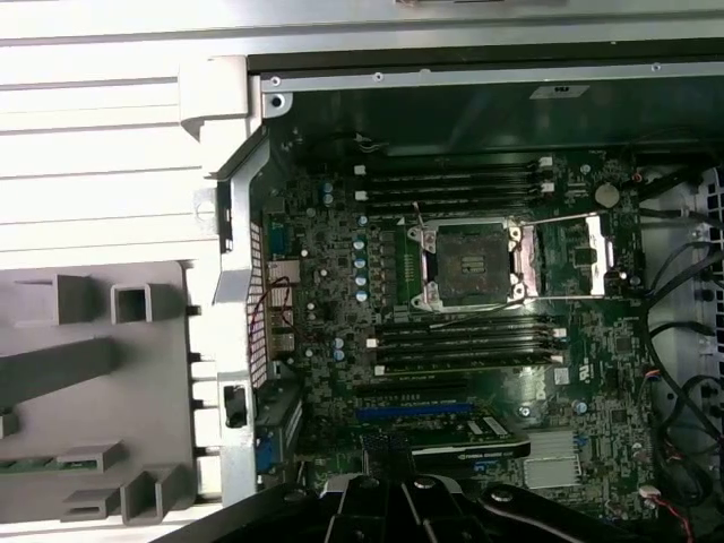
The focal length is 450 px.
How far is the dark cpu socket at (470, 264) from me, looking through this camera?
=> Looks like 36.3 centimetres.
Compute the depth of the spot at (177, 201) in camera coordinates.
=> About 38.2 centimetres.
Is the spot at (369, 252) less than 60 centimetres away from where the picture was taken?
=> yes
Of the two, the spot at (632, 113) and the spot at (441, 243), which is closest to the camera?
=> It looks like the spot at (632, 113) is nearer.
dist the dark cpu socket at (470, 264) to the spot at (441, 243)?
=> It comes to 2.8 centimetres.
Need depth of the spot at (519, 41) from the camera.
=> 39.4 centimetres, roughly.
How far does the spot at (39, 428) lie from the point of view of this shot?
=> Looks like 36.8 centimetres.
